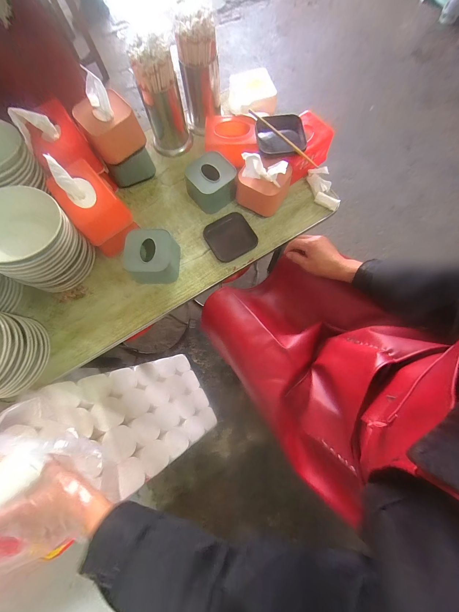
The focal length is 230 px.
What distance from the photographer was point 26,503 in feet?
1.111

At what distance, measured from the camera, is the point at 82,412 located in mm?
550

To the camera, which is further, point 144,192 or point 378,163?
point 378,163

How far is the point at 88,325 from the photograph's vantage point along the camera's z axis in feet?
1.856

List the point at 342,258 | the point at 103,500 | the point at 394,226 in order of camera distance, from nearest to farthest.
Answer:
1. the point at 103,500
2. the point at 342,258
3. the point at 394,226

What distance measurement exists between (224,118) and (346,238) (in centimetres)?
76.0

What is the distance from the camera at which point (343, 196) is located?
1127 mm

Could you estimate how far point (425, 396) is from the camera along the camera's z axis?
21.5 centimetres

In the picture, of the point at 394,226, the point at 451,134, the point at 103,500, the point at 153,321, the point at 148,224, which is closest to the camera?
the point at 103,500

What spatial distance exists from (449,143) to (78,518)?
1.957 meters

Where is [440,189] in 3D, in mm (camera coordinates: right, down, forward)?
(1026, -568, 1139)

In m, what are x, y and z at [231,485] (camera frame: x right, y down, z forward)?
(0.009, 0.670, 0.876)

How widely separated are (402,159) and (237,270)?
124.3cm

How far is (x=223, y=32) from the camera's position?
1.373m

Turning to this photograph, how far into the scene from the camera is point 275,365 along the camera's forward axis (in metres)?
0.464

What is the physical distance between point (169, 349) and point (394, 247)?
3.668 ft

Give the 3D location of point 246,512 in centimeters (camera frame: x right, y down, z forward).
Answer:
(6.0, 74.7, 84.7)

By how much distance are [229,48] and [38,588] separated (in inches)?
91.56

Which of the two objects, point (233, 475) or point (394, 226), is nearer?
point (233, 475)

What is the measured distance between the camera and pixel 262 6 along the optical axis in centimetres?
146.0

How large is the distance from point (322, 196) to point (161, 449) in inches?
31.96

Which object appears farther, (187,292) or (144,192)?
(144,192)

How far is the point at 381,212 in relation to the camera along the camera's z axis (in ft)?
3.654
